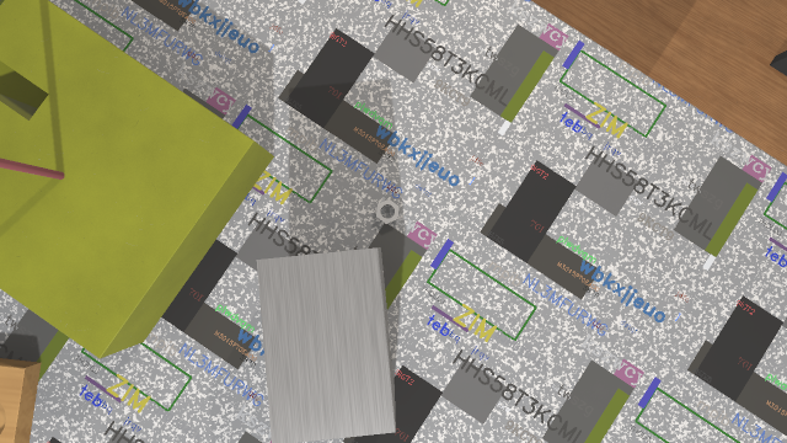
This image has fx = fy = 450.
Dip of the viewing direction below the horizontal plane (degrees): 87
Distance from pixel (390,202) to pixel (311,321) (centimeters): 11.3
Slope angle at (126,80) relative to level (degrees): 0
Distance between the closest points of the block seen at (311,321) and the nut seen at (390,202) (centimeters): 1.8
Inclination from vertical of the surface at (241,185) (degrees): 0
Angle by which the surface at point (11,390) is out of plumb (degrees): 90
